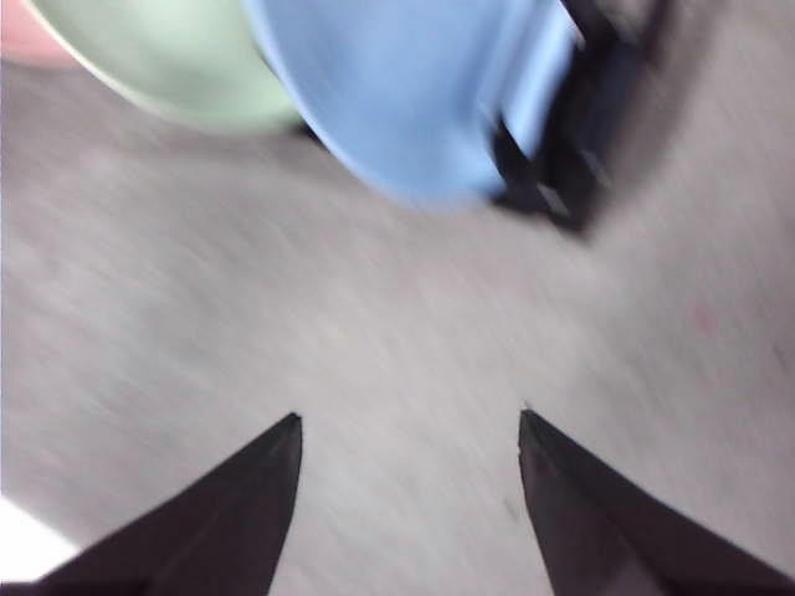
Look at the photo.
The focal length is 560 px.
Operator: Looking through the wrist camera, do I go up or down to face the blue plate at (x=401, y=83) head-on?
Robot: Up
Operator: How far away along the pointing direction is the blue plate at (x=401, y=83) from the gripper fingertips?
Robot: 185 mm
Operator: Tell me how far the end effector's fingertips are from the pale green plate at (x=183, y=58).
Robot: 278 mm
